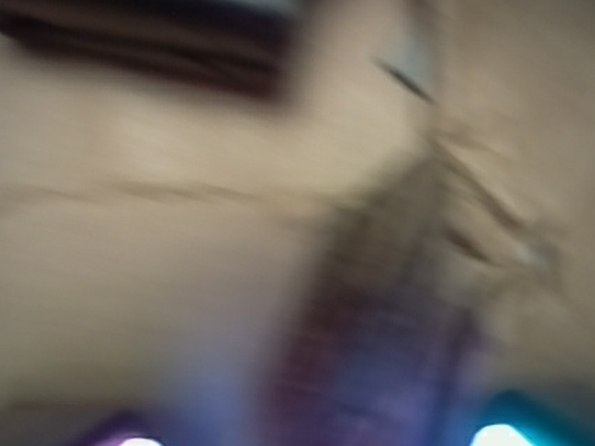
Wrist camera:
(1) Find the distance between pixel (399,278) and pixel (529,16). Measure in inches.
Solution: Approx. 1.9in.
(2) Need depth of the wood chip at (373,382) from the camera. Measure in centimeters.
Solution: Approx. 7.3cm.
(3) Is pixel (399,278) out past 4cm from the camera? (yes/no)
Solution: Yes.
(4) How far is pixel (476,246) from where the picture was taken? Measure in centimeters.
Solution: Approx. 7.5cm.
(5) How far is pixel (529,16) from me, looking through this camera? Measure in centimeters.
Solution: Approx. 7.6cm.
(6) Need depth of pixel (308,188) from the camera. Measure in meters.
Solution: Approx. 0.074m.
